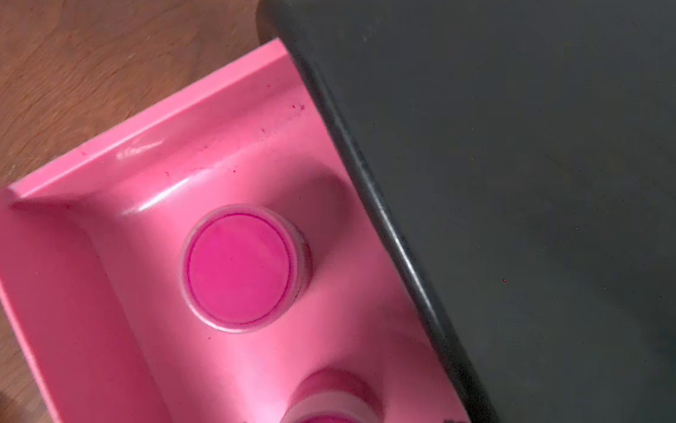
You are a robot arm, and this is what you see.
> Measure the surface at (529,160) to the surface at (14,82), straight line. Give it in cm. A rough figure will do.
31 centimeters
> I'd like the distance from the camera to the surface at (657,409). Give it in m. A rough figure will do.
0.09 meters
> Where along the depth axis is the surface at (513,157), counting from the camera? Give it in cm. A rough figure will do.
10 centimeters
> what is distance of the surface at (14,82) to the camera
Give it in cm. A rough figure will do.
26 centimeters
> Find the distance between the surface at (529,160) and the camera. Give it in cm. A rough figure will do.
10 centimeters
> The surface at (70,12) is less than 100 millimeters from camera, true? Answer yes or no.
no
